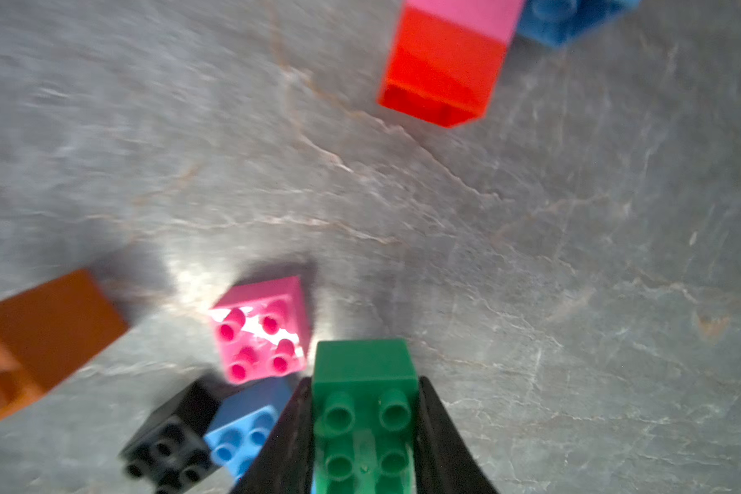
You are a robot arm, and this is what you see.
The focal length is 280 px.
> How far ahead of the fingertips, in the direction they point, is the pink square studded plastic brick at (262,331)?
1.7 centimetres
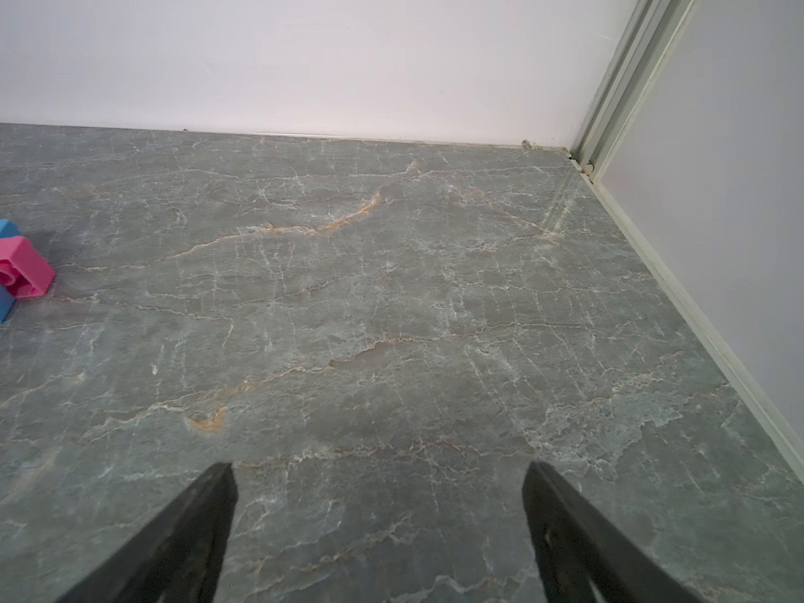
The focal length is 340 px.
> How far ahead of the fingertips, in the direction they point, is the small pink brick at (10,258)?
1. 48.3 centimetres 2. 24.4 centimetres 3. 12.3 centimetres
3
